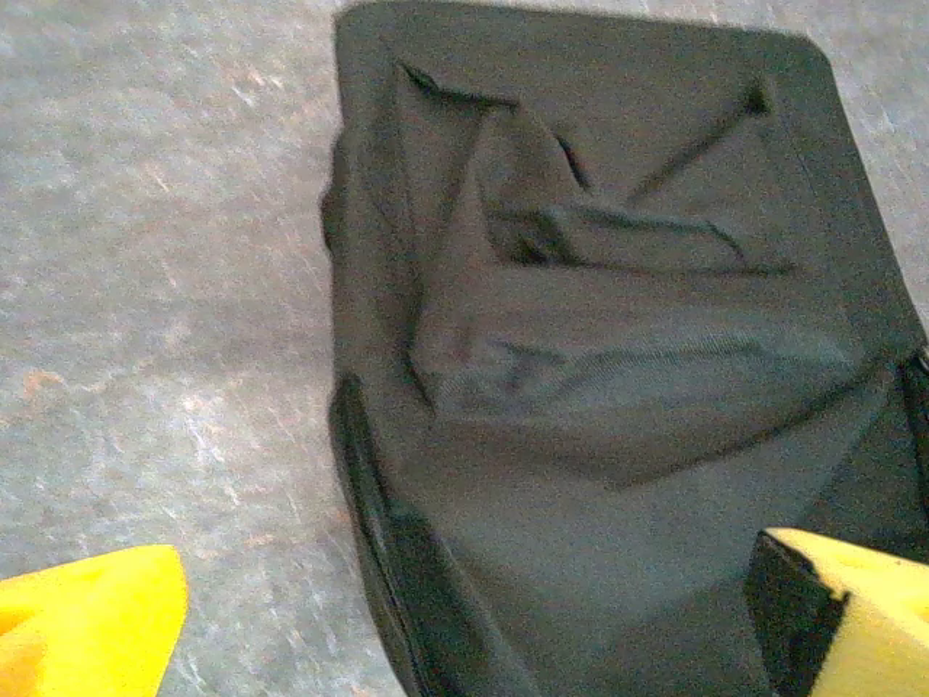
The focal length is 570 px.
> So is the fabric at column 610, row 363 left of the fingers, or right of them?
right
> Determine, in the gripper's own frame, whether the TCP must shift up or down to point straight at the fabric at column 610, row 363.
down
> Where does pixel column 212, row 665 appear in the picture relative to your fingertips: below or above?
below
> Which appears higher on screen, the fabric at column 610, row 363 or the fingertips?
the fabric at column 610, row 363
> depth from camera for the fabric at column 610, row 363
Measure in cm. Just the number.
23
